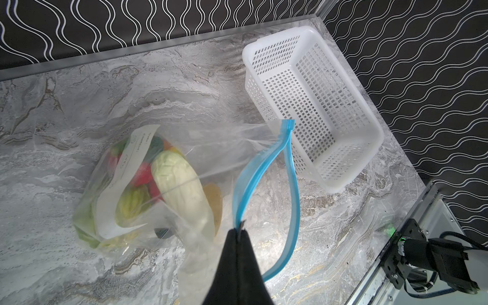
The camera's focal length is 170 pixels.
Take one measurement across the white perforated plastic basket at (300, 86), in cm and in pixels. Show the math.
Physical size ≈ 35.6 cm
Opposite edges: (269, 35), (355, 176)
Size in pixels = √((355 - 269)² + (176 - 35)²) = 165 px
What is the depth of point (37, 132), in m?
0.300
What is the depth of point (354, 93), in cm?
45.3
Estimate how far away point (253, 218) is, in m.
0.379
